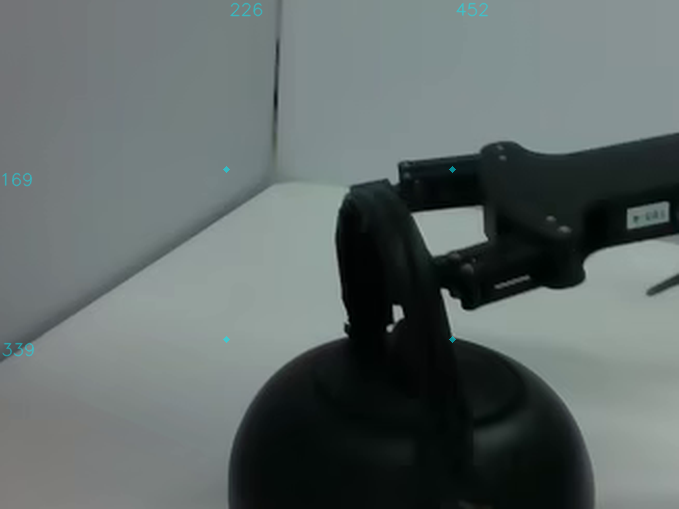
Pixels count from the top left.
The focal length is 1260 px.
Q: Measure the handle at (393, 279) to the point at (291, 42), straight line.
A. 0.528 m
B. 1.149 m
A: A
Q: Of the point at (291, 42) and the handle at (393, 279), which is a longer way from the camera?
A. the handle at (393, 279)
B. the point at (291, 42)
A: B
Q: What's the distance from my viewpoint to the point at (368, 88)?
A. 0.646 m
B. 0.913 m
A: B
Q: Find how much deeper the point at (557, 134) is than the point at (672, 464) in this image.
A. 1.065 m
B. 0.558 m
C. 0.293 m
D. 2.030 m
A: C
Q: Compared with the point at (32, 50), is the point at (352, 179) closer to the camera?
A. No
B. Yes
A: A
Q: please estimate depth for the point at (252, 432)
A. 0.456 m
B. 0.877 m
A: A
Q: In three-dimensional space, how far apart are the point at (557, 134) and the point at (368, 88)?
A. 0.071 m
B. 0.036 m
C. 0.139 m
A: C
